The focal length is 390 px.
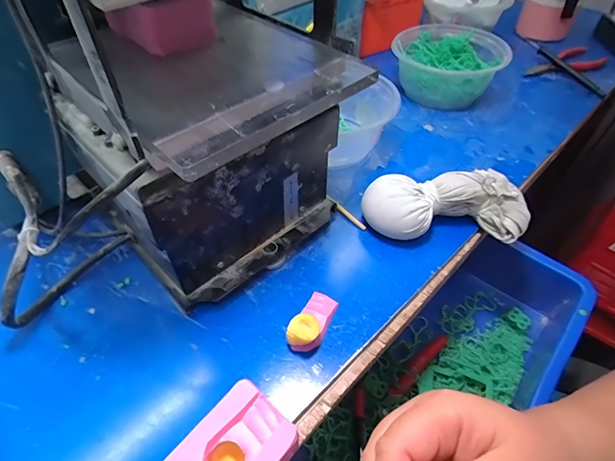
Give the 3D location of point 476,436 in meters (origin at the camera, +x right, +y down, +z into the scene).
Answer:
(0.078, 0.096, 0.179)

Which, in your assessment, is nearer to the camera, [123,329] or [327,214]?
[123,329]

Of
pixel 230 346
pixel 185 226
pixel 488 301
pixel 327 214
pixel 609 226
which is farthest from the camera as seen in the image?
pixel 609 226

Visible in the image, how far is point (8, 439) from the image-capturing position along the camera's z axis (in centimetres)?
23.5

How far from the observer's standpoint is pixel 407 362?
0.393 metres

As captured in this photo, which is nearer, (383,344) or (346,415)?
(383,344)

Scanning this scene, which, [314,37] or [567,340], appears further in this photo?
[567,340]

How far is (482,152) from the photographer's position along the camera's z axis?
1.379 ft

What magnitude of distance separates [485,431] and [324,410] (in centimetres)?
10.4

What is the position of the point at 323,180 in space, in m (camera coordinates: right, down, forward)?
(0.013, -0.042, 0.331)

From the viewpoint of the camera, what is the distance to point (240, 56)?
0.786ft

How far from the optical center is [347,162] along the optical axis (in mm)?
404

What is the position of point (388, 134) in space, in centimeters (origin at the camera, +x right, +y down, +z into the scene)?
(9.3, -11.0, 44.6)

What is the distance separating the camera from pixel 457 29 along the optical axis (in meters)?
0.499

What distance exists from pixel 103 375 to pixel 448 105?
448 millimetres

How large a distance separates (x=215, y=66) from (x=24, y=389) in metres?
0.242

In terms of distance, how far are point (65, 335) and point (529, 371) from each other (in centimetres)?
43.3

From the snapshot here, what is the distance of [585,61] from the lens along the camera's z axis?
536mm

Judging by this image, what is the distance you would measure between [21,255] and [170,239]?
0.100 metres

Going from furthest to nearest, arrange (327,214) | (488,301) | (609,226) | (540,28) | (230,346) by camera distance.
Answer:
(540,28), (609,226), (488,301), (327,214), (230,346)

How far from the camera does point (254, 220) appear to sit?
11.60 inches

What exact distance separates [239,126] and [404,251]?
0.197 metres

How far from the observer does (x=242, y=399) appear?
0.712 feet
